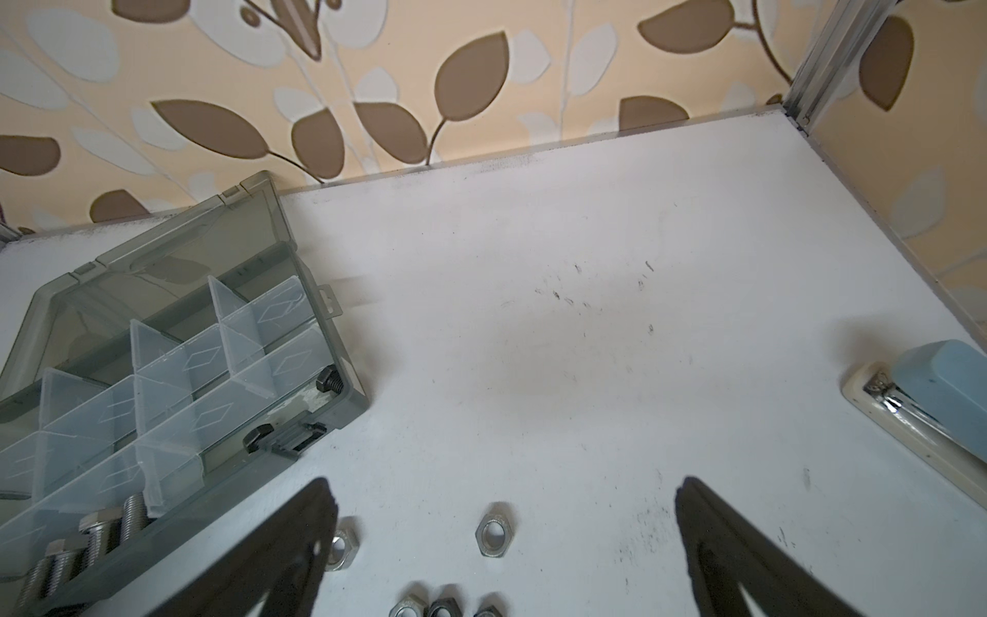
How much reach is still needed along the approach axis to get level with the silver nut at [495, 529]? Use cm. 9.7 centimeters
